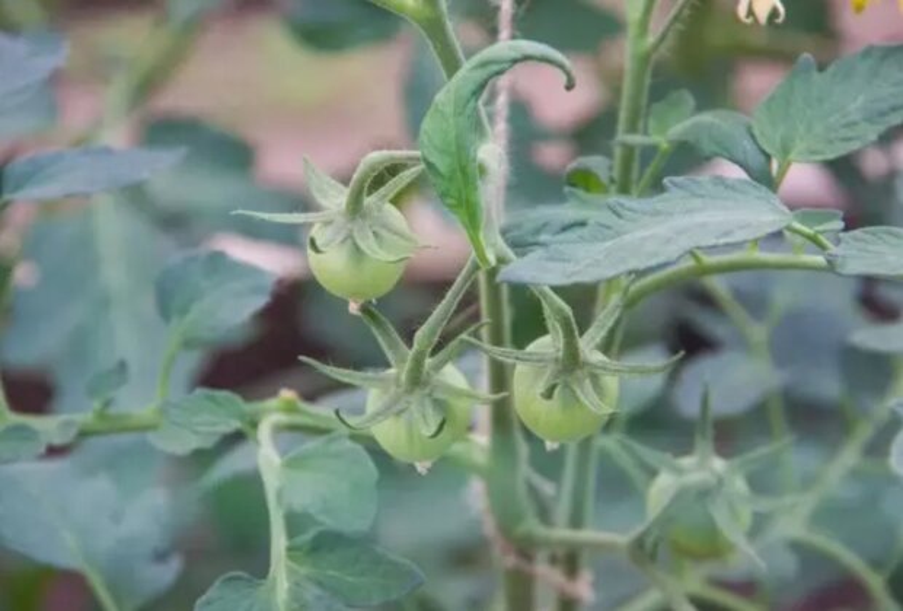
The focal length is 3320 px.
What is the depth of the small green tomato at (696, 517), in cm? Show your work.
Edge pixels: (647, 513), (752, 513)
True span ≈ 2.3 cm
Apparent span = 752 - 647 = 105 px
Distance from the camera = focal length × true span / apparent span = 3320 × 2.3 / 105 = 72.7 cm
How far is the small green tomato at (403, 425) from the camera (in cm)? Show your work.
Edge pixels: (365, 408), (472, 408)
True span ≈ 2.1 cm
Apparent span = 472 - 365 = 107 px
Distance from the camera = focal length × true span / apparent span = 3320 × 2.1 / 107 = 65.2 cm
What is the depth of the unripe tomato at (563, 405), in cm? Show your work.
Edge pixels: (514, 366), (606, 422)
True span ≈ 2.1 cm
Apparent span = √((606 - 514)² + (422 - 366)²) = 108 px
Distance from the camera = focal length × true span / apparent span = 3320 × 2.1 / 108 = 64.6 cm
